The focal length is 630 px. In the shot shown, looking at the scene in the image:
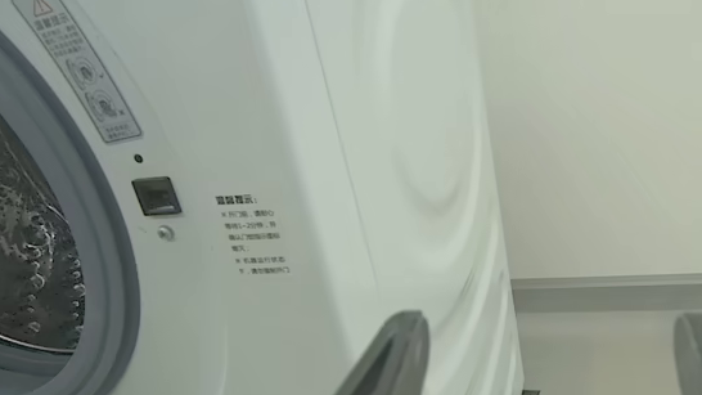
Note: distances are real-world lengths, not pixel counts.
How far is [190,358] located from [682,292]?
0.98 metres

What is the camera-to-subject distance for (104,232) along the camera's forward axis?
41.1 centimetres

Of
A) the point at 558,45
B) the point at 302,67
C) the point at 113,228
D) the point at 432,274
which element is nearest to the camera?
the point at 302,67

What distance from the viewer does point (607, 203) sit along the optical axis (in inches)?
37.79

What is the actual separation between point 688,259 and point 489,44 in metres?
0.45

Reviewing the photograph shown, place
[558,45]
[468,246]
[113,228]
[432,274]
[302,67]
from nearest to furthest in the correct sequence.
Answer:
1. [302,67]
2. [113,228]
3. [432,274]
4. [468,246]
5. [558,45]

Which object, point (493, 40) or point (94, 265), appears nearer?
point (94, 265)

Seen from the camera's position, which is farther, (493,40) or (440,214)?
(493,40)

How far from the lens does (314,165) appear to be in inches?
13.64

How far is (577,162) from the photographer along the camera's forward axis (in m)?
0.96

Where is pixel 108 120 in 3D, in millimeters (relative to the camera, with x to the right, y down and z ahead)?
(-122, -36, 386)

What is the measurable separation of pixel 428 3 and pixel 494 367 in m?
0.39

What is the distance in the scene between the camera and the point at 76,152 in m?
0.40

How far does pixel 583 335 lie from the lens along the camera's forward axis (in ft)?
3.42

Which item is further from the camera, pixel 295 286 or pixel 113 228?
pixel 113 228

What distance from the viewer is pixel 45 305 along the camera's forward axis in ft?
1.79

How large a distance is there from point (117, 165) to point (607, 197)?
76.1 cm

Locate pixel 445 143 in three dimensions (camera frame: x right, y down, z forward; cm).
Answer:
(7.8, -4.6, 56.3)

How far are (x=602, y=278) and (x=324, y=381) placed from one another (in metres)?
0.76

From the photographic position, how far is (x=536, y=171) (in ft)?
3.24

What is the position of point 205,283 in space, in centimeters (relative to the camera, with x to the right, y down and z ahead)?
(-8.1, 5.0, 38.9)

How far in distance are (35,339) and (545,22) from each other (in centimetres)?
71.7

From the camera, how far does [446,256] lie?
1.816ft
